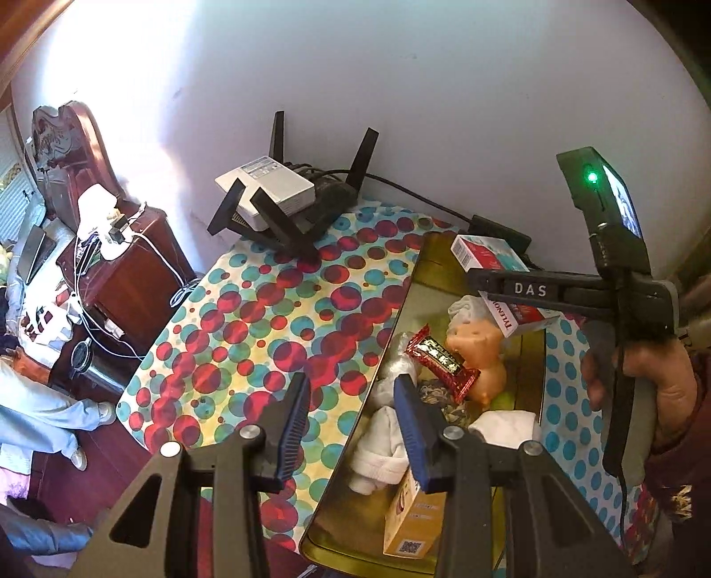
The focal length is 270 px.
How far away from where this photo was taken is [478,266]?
0.695 ft

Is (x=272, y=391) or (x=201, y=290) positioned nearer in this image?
(x=272, y=391)

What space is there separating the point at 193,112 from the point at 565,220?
2.238 feet

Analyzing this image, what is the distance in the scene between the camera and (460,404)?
192 mm

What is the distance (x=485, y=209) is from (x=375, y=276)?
20.2 centimetres

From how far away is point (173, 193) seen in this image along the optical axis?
1.996ft

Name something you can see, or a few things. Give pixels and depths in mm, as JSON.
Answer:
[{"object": "red snack bar", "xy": [439, 359], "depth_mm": 202}, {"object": "tray", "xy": [415, 289], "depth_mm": 307}, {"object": "dotted tablecloth", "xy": [266, 333], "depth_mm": 274}, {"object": "black router", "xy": [307, 213], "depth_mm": 324}, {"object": "orange pig toy", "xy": [482, 355], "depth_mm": 199}, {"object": "yellow box", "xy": [411, 520], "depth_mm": 131}]

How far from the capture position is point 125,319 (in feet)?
2.21

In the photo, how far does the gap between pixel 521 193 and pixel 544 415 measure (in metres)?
0.29

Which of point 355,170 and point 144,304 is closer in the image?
point 355,170

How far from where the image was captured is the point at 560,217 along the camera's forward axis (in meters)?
0.29

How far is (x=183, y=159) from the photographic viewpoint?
0.49 meters

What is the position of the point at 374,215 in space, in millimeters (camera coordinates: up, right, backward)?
(127, 33, -365)

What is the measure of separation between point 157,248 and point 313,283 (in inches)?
28.91

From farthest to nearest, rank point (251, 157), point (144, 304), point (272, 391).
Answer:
point (144, 304) > point (251, 157) > point (272, 391)

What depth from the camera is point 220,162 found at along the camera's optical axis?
1.527ft

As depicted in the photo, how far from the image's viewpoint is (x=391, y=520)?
6.15 inches

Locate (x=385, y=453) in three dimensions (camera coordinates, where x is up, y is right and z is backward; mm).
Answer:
(-109, 26, -181)
